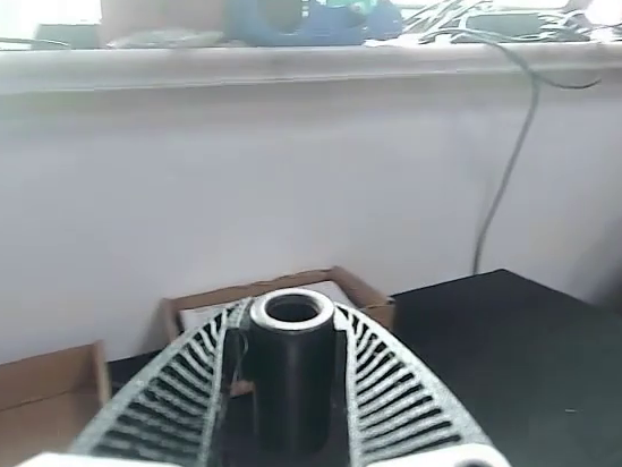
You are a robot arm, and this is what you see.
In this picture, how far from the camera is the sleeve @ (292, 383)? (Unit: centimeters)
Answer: Approx. 12.2 cm
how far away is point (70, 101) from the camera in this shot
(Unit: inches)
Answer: Approx. 16.0 in
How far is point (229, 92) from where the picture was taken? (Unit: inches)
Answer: Approx. 17.8 in
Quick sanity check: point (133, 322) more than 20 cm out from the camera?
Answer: Yes
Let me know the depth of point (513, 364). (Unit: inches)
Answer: Approx. 17.3 in
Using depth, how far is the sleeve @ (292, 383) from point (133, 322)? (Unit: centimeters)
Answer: Approx. 38.2 cm
